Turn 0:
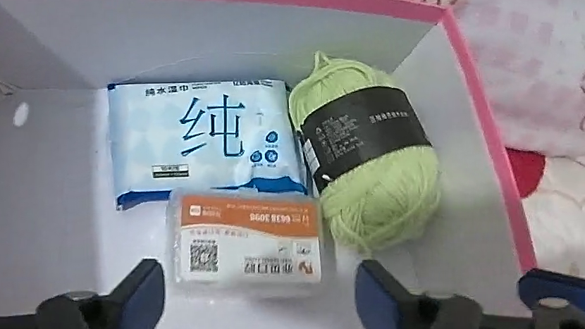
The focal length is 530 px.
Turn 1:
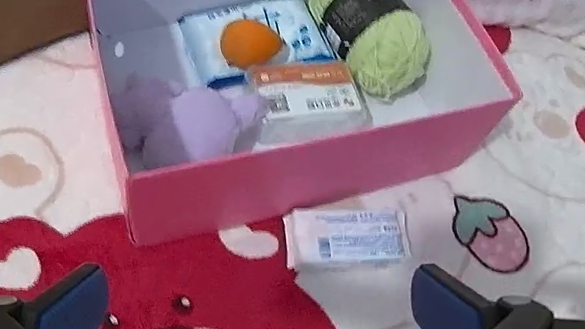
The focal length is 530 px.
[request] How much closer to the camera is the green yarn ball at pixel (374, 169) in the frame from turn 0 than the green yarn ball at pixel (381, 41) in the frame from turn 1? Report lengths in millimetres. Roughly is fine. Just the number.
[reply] 125
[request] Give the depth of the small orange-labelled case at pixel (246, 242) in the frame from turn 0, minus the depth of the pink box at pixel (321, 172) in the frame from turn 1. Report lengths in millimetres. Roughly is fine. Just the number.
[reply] -55
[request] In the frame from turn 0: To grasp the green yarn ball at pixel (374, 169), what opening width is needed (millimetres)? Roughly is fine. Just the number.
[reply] 72
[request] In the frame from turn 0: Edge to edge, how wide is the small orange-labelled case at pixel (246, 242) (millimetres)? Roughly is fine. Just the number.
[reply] 54
